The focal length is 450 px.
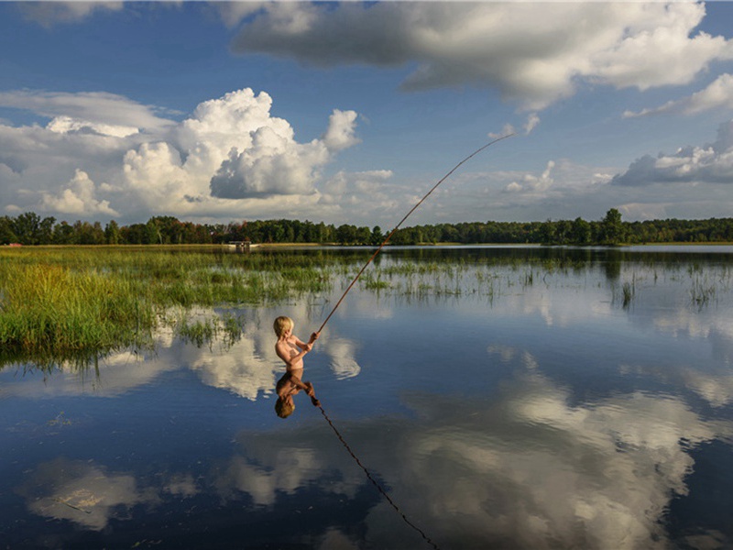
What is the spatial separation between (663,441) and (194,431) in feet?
25.7

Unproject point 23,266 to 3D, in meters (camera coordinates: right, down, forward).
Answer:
(-25.28, -0.64, 32.81)

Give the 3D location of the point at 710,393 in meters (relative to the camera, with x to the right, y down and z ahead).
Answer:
(7.60, 2.62, 9.84)

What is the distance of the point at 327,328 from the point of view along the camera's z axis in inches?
661

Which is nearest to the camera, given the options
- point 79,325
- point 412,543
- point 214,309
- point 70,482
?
point 412,543

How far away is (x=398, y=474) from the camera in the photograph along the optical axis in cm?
621

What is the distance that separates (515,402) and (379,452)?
3583 millimetres

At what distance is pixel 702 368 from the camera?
464 inches

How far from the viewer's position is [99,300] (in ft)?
58.4

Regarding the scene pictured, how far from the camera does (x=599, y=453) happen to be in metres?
6.89

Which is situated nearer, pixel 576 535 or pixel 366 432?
pixel 576 535

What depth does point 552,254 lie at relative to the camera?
79.4 metres

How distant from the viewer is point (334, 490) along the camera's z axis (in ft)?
19.1

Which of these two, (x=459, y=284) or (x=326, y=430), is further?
(x=459, y=284)

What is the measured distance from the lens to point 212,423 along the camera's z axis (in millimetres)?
7945

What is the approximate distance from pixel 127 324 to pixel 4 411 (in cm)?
821

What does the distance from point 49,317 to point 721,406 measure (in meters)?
18.2

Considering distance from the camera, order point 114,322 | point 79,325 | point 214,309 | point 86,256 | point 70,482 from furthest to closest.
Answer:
1. point 86,256
2. point 214,309
3. point 114,322
4. point 79,325
5. point 70,482

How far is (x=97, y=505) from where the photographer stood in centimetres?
549

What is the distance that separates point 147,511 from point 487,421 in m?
5.55

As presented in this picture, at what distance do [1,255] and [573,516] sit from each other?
64.6 metres

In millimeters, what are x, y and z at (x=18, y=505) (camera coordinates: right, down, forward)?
(-4285, 2839, 5488)

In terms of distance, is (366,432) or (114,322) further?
(114,322)
